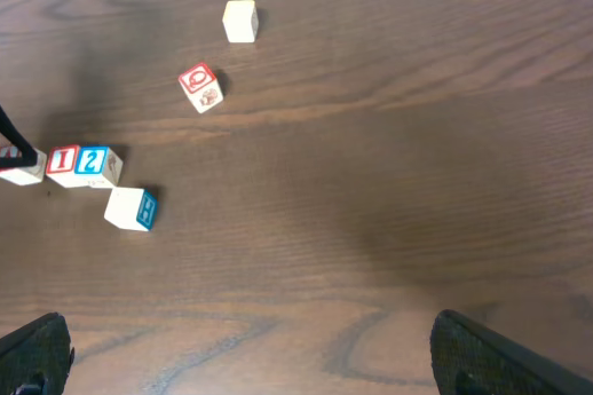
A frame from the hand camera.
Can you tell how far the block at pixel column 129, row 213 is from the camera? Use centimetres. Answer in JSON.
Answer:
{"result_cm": 31.7}
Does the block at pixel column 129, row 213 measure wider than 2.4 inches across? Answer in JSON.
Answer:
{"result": false}
